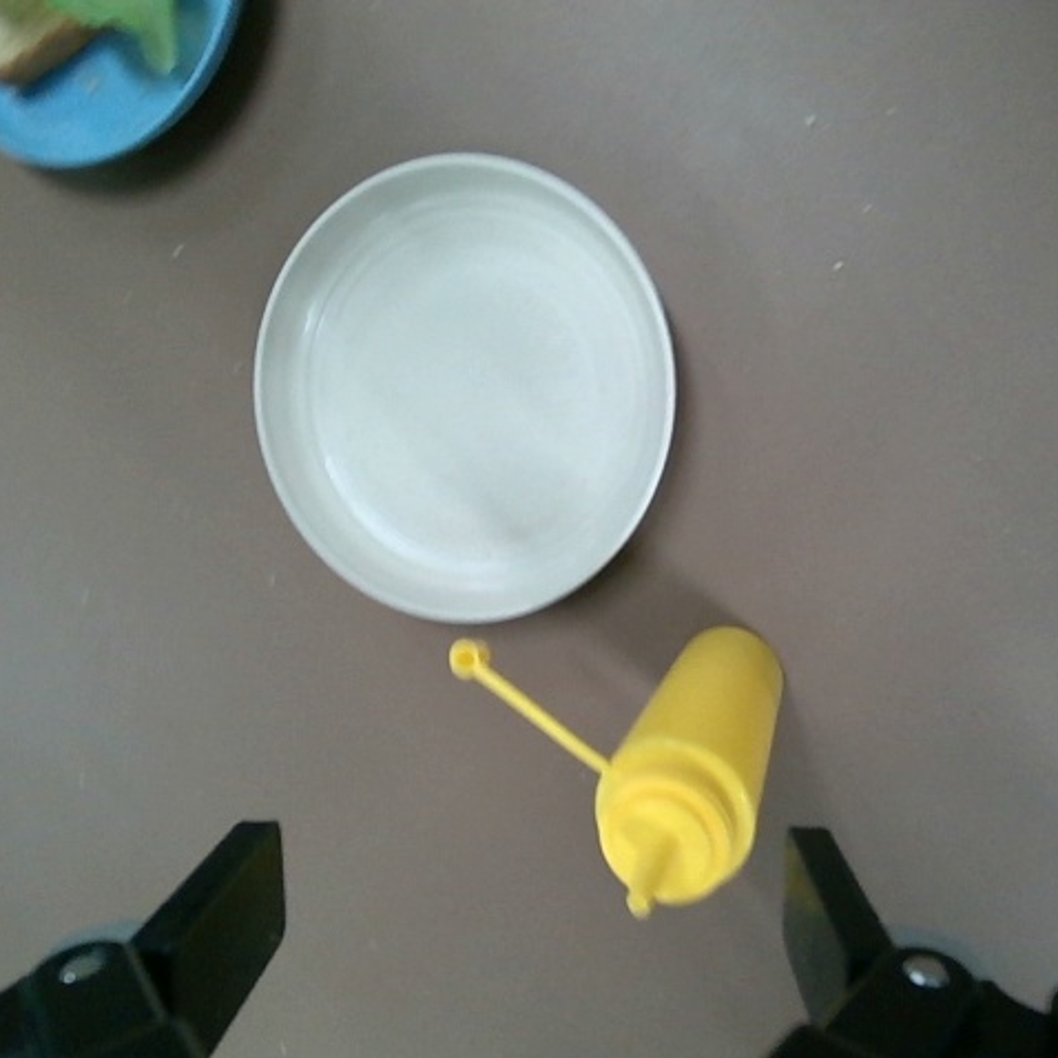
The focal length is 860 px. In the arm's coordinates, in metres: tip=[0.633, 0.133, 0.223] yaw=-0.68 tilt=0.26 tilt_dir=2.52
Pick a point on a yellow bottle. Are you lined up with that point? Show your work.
Yellow bottle: pixel (685, 780)
Spot straight below the gripper: (701, 603)
Offset right in the picture ≈ 0.015 m
Offset up in the picture ≈ -0.019 m
Picture right, in the arm's axes = (cos(yaw), sin(yaw)) = (cos(-0.68), sin(-0.68)) = (0.778, -0.629)
Picture up, in the arm's axes = (-sin(yaw), cos(yaw)) = (0.629, 0.778)
Move = offset right × picture right + offset up × picture up = 0.015 × (0.778, -0.629) + (-0.019) × (0.629, 0.778) = (0.000, -0.024) m
Target = tip + move = (0.633, 0.133) + (0.000, -0.024) = (0.633, 0.109) m
Length of the move = √(0.000² + (-0.024)²) = 0.024 m
Lined up (within 0.02 m)? 0.024 ≥ 0.02, so no
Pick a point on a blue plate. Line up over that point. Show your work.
Blue plate: pixel (102, 105)
Spot straight below the gripper: (701, 603)
Offset right in the picture ≈ -0.293 m
Offset up in the picture ≈ 0.238 m
Picture right, in the arm's axes = (cos(yaw), sin(yaw)) = (cos(-0.68), sin(-0.68)) = (0.778, -0.629)
Picture up, in the arm's axes = (-sin(yaw), cos(yaw)) = (0.629, 0.778)
Move = offset right × picture right + offset up × picture up = -0.293 × (0.778, -0.629) + 0.238 × (0.629, 0.778) = (-0.078, 0.369) m
Target = tip + move = (0.633, 0.133) + (-0.078, 0.369) = (0.555, 0.502) m
Length of the move = √((-0.078)² + 0.369²) = 0.377 m
Lined up already (within 0.02 m)? 0.377 ≥ 0.02, so no
